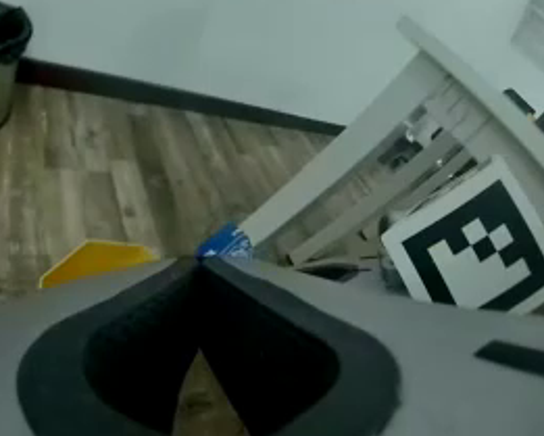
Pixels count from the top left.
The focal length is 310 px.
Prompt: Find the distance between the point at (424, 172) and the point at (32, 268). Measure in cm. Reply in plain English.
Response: The 3D distance between the point at (424, 172) and the point at (32, 268) comes to 101.1 cm.

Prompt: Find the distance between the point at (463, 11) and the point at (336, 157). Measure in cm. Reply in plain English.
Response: The 3D distance between the point at (463, 11) and the point at (336, 157) comes to 211.6 cm.

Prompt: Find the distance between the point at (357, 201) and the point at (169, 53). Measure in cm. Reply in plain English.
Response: The 3D distance between the point at (357, 201) and the point at (169, 53) comes to 129.3 cm.

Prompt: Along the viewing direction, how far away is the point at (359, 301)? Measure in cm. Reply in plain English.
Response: The point at (359, 301) has a depth from the camera of 9.0 cm.

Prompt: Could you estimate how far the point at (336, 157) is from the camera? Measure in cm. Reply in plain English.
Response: The distance between the lens and the point at (336, 157) is 46.5 cm.

